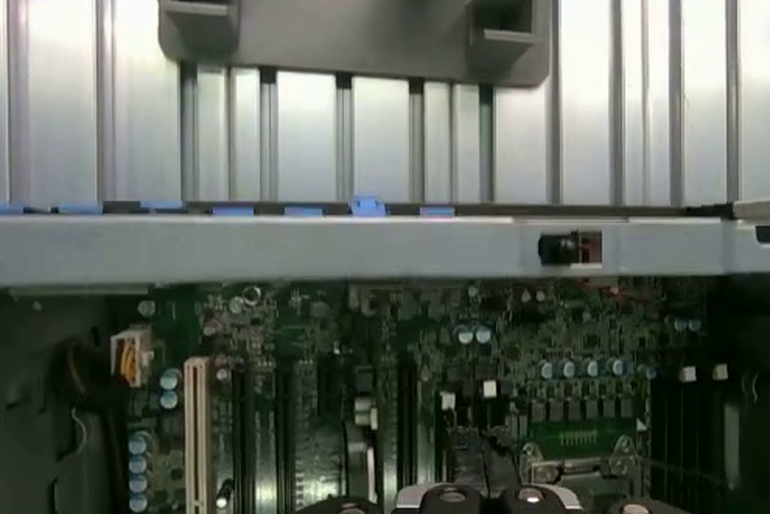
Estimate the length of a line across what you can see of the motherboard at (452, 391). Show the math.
True size ≈ 30.2 cm
Edges: (128, 430), (700, 362)
Apparent size = sqrt((700 - 128)^2 + (430 - 362)^2) = 576 px
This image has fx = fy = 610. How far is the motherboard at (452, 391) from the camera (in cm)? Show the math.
Distance = focal length * true size / apparent size = 610 * 30.2 / 576 = 32.0 cm
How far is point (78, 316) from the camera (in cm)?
25.6
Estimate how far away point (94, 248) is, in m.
0.152
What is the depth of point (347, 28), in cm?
32.8
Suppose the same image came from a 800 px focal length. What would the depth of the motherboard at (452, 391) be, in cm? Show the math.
Distance = focal length * true size / apparent size = 800 * 30.2 / 576 = 41.9 cm
